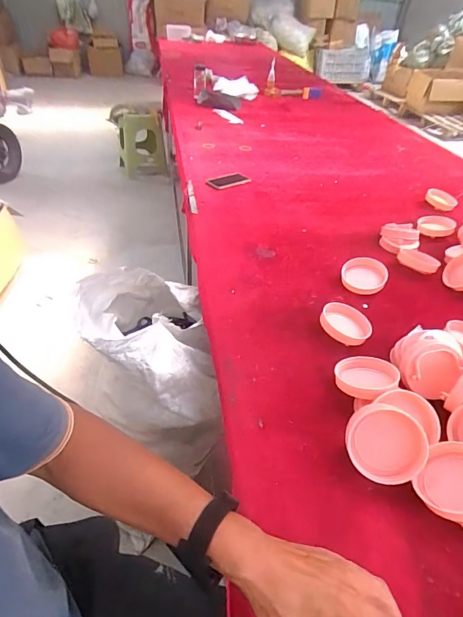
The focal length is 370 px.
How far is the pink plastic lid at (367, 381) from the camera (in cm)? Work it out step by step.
Edge pixels: (333, 372), (399, 382)
Actual size ≈ 10.2 cm
Size in pixels = √((399 − 333)² + (382 − 372)²) = 67 px
Depth = focal length × actual size / size in pixels = 370 × 10.2 / 67 = 56.3 cm
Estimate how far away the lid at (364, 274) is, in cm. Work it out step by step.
Edge pixels: (340, 275), (388, 275)
Actual size ≈ 10.3 cm
Size in pixels = 388 − 340 = 48 px
Depth = focal length × actual size / size in pixels = 370 × 10.3 / 48 = 79.4 cm
